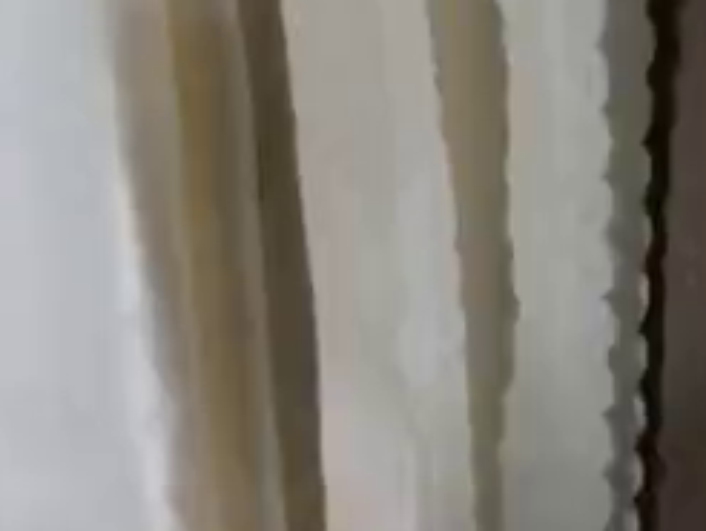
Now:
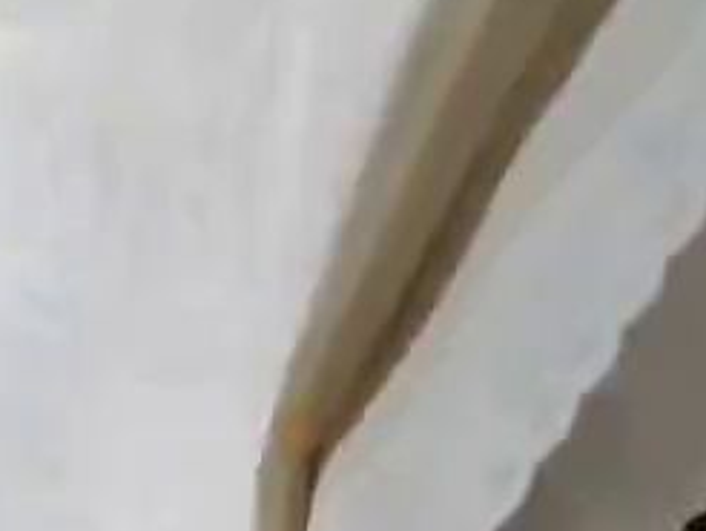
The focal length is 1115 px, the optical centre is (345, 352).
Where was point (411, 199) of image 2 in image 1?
out of view
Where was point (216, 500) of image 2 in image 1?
out of view
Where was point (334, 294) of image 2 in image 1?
out of view
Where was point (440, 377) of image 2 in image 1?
out of view
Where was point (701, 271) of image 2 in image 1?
out of view
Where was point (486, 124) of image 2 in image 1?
out of view
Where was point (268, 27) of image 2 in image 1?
out of view
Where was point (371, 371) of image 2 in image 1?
out of view
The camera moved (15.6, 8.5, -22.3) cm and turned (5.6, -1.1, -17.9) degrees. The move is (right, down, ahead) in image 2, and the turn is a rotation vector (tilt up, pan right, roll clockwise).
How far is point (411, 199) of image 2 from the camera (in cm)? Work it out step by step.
In image 1: out of view, so can't triangulate
Estimated depth ≈ 14.4 cm
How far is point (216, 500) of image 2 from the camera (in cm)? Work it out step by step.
In image 1: out of view, so can't triangulate
Estimated depth ≈ 25.0 cm
